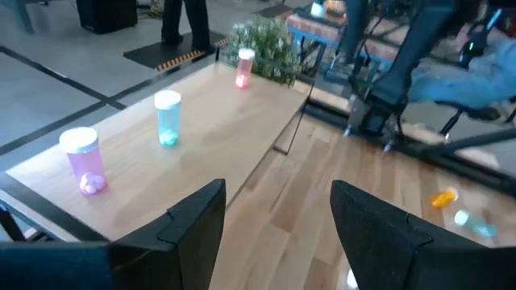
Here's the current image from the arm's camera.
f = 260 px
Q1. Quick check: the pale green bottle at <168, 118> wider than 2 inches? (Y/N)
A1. N

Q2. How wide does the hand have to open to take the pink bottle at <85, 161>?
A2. ~1.0 inches

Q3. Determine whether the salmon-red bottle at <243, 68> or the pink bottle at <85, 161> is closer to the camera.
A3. The pink bottle

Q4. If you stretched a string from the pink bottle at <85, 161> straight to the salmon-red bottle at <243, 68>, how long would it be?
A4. ~11.4 inches

